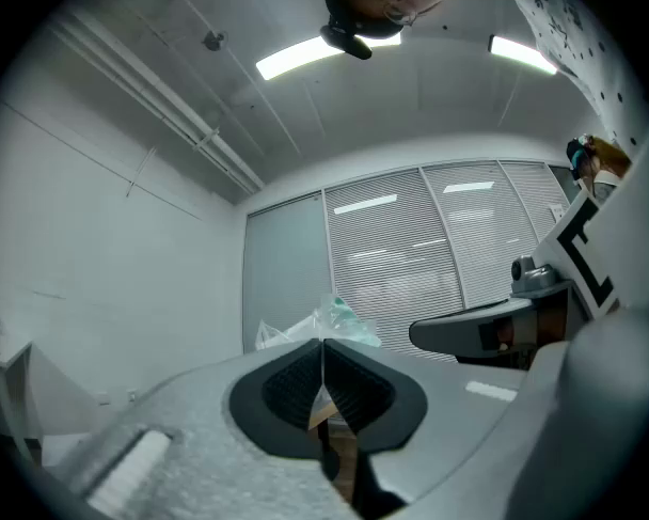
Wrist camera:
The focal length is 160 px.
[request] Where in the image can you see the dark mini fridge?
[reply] The camera can't see the dark mini fridge from here.
[request] How far is the packet at [328, 324] from the spot at [223, 195]? [m] Answer in a sentence.
[reply] A string stretched from the packet at [328, 324] to the spot at [223, 195] would measure 2.60 m.
[request] how far is it the spot at [314, 123] to the spot at [355, 192]
[m] Answer in a sentence.
[reply] The distance from the spot at [314, 123] to the spot at [355, 192] is 1.48 m.
